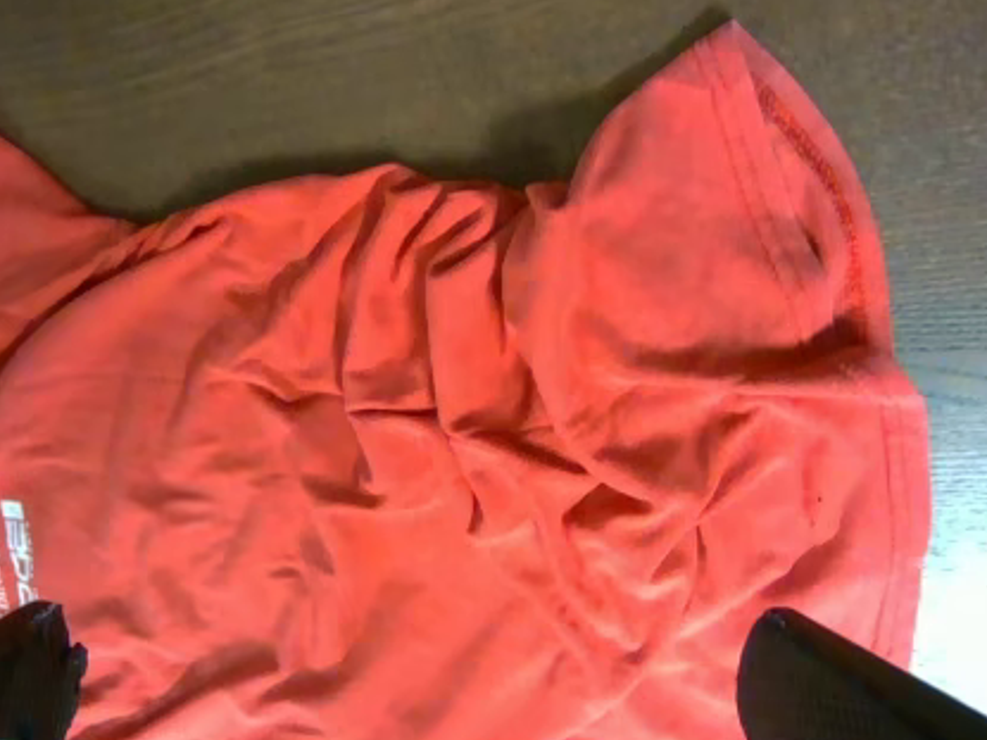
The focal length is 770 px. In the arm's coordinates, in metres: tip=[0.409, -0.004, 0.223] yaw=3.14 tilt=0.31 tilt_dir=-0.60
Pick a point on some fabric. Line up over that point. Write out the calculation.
Fabric: pixel (410, 441)
Where the gripper would land: (551, 328)
Error right in the picture ≈ -0.057 m
Error up in the picture ≈ -0.054 m
Picture right, in the arm's axes = (cos(yaw), sin(yaw)) = (cos(3.14), sin(3.14)) = (-1.000, 0.002)
Picture up, in the arm's axes = (-sin(yaw), cos(yaw)) = (-0.002, -1.000)
Move = error right × picture right + error up × picture up = -0.057 × (-1.000, 0.002) + (-0.054) × (-0.002, -1.000) = (0.057, 0.054) m
Target = tip + move = (0.409, -0.004) + (0.057, 0.054) = (0.466, 0.050) m
Length of the move = √(0.057² + 0.054²) = 0.079 m
Already lined up (within 0.02 m)? 0.079 ≥ 0.02, so no
